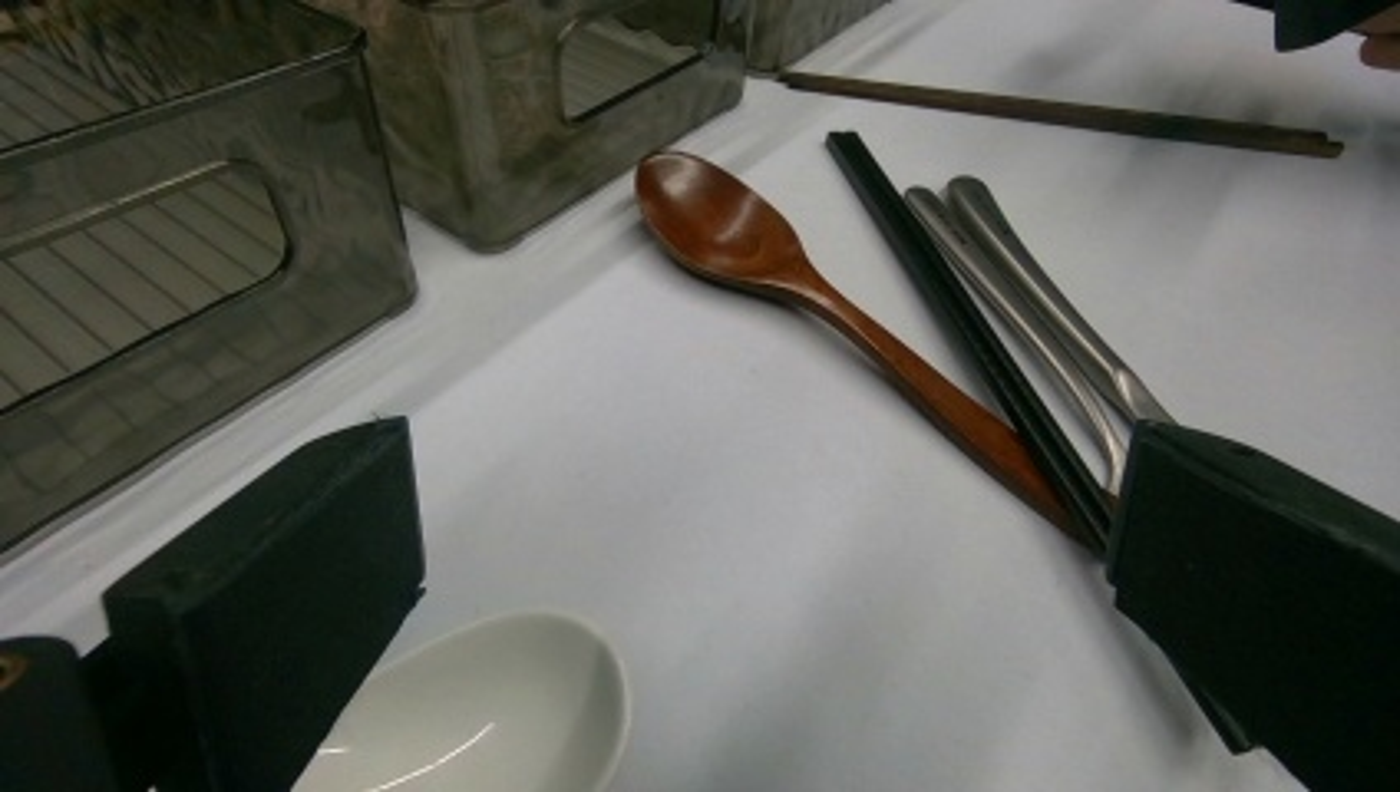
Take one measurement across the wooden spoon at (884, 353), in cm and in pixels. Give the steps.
Physical size ≈ 15.2 cm
Edges: (637, 168), (1039, 469)
Size in the image = √((1039 − 637)² + (469 − 168)²) = 502 px
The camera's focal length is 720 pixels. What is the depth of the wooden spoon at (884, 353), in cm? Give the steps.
Distance from the camera = focal length × physical size / size in the image = 720 × 15.2 / 502 = 21.8 cm
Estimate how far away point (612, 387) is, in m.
0.20
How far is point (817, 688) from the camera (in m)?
0.15
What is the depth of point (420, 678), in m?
0.13
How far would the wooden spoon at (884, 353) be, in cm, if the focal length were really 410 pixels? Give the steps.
Distance from the camera = focal length × physical size / size in the image = 410 × 15.2 / 502 = 12.4 cm
